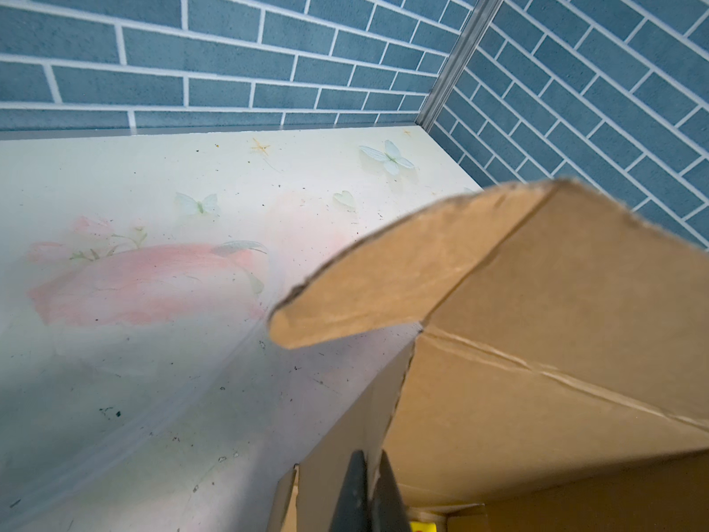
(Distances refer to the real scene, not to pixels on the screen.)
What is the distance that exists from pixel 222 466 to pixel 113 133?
36.8 cm

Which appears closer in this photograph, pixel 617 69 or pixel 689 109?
pixel 689 109

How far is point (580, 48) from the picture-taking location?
0.571 metres

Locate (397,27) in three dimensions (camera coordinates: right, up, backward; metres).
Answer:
(0.076, 0.388, -0.554)

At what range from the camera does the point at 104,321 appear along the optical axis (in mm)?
240

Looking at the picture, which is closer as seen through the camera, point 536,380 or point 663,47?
point 536,380

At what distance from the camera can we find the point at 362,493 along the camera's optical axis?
2.72 inches

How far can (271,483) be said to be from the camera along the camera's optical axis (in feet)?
0.697

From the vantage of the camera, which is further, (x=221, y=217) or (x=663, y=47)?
(x=663, y=47)

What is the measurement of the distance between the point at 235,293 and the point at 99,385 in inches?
4.64

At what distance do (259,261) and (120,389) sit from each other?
15.7 cm

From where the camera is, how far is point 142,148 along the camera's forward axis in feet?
1.187

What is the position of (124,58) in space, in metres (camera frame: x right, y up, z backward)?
(-0.246, 0.207, -0.350)

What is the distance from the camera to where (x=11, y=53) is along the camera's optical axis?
29.8cm

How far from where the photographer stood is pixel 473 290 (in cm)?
6.3

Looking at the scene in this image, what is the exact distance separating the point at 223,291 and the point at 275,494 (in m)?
0.171

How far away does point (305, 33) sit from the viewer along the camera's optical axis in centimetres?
45.4

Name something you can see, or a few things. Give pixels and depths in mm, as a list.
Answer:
- cardboard panel (598, 322): 68 mm
